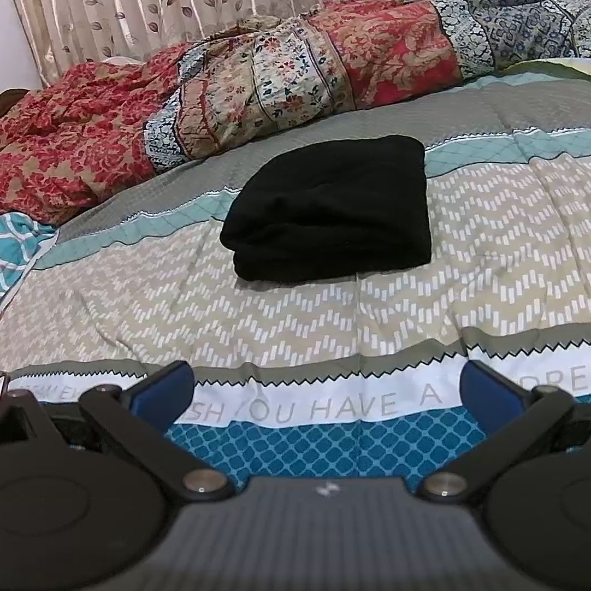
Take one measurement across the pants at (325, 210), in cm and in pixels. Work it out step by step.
True span ≈ 20.0 cm
Opposite edges: (223, 223), (426, 199)
Span in the image = sqrt((426 - 223)^2 + (223 - 199)^2) = 204 px
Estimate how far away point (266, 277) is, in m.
0.422
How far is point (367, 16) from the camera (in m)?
0.707
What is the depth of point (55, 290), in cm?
56.3
